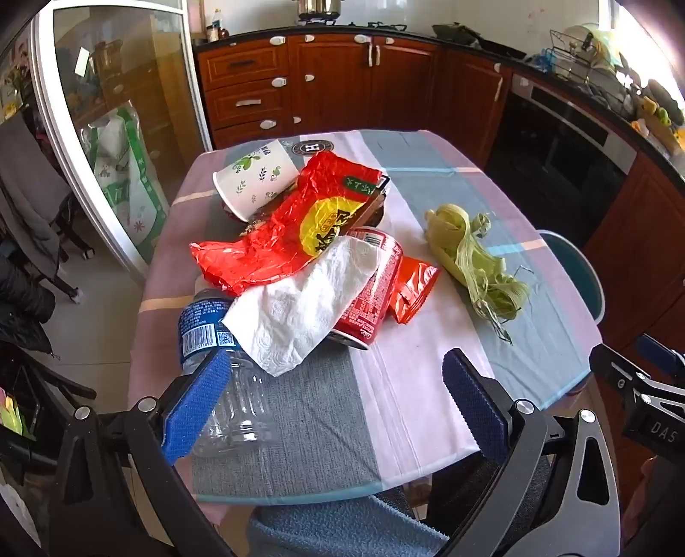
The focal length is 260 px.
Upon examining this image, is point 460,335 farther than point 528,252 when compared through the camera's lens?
No

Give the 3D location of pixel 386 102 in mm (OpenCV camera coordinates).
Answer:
(275, -934, 1152)

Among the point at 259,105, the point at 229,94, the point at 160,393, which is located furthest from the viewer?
the point at 259,105

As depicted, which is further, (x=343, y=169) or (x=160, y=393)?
(x=343, y=169)

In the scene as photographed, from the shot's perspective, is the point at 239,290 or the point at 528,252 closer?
the point at 239,290

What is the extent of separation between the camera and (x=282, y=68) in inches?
36.10

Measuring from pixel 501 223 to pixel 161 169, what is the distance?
1097mm

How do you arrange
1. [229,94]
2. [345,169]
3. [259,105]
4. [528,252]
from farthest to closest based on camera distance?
[259,105], [229,94], [528,252], [345,169]

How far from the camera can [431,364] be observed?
0.718ft

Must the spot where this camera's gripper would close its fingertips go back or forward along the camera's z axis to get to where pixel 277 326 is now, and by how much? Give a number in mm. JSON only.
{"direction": "forward", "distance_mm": 56}

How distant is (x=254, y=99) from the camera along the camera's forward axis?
100.5 centimetres

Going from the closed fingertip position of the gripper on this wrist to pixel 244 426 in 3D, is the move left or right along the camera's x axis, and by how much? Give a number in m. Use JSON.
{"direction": "left", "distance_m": 0.058}

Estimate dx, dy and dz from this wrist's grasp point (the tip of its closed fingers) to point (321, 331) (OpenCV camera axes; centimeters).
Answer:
(-0.9, 0.3, 5.3)

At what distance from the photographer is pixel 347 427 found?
0.187 metres

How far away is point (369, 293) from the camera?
0.195 metres

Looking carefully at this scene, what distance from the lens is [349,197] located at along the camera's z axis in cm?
25.0

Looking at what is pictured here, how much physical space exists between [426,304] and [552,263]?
24.4 centimetres

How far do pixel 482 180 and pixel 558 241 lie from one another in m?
0.227

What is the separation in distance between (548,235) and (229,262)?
0.581 m

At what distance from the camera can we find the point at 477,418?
0.247 feet

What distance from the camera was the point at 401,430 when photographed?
18.4 cm

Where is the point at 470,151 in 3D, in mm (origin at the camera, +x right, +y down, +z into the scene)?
(672, -627, 1062)

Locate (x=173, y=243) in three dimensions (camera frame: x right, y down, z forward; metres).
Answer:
(-0.222, -0.048, 0.311)

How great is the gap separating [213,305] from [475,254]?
0.904 ft

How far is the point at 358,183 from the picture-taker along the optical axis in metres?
0.250

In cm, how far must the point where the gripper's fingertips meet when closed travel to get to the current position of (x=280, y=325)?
6.8

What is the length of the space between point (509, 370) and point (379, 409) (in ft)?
0.458
